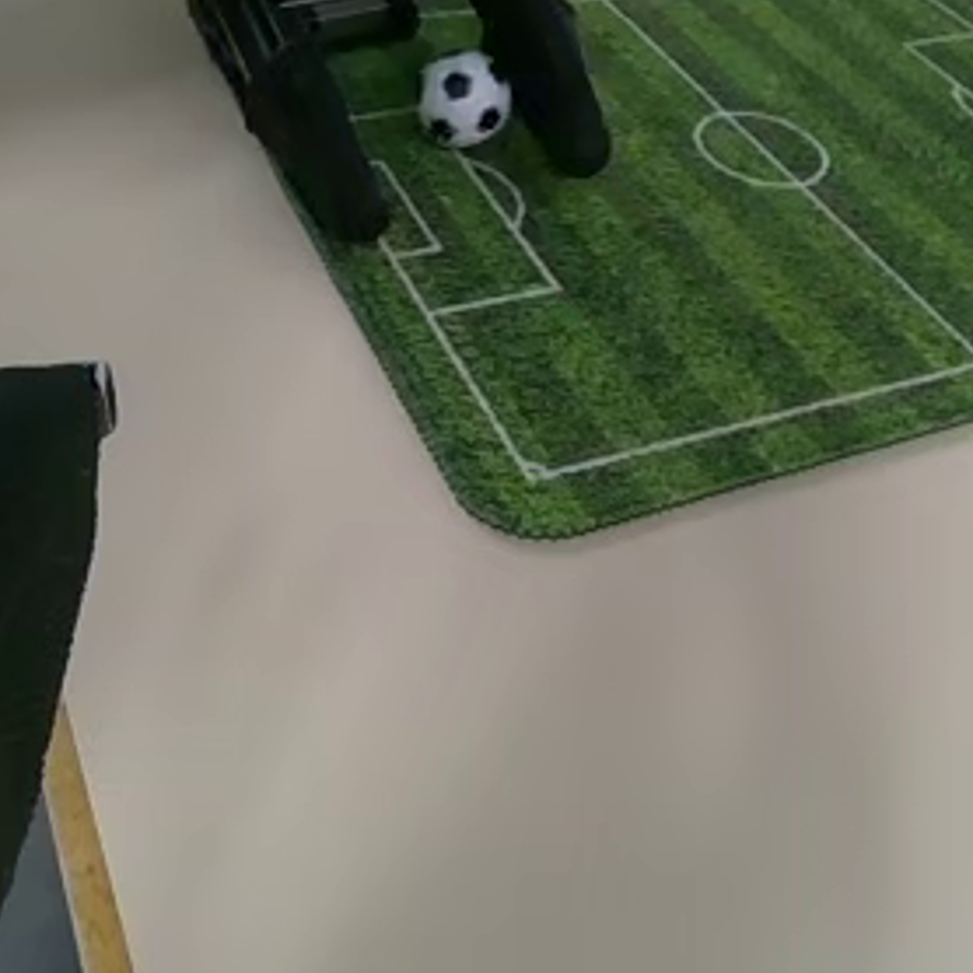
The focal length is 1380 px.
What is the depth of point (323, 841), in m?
0.189
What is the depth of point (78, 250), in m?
0.290
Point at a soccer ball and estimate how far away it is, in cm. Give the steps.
Position in the image: (467, 103)
Endpoints: (465, 54), (465, 145)
Apparent size = 145 − 54 = 91 px
True size ≈ 2.2 cm
Depth = focal length × true size / apparent size = 1380 × 2.2 / 91 = 33.4 cm
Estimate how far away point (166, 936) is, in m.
0.176
